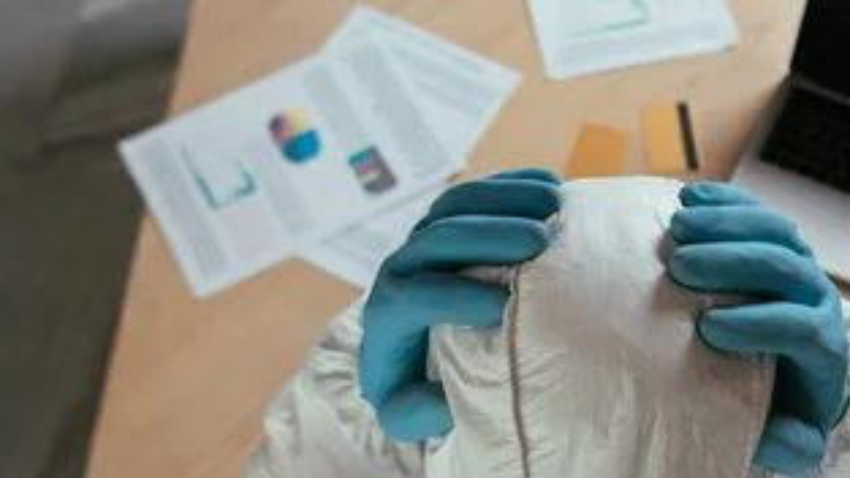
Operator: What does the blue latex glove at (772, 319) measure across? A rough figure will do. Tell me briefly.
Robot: The blue latex glove at (772, 319): about 0.1 metres.
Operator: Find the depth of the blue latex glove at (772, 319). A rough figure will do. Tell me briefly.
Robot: Depth: 1.4 metres.
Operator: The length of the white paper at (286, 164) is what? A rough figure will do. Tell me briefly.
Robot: close to 0.3 metres
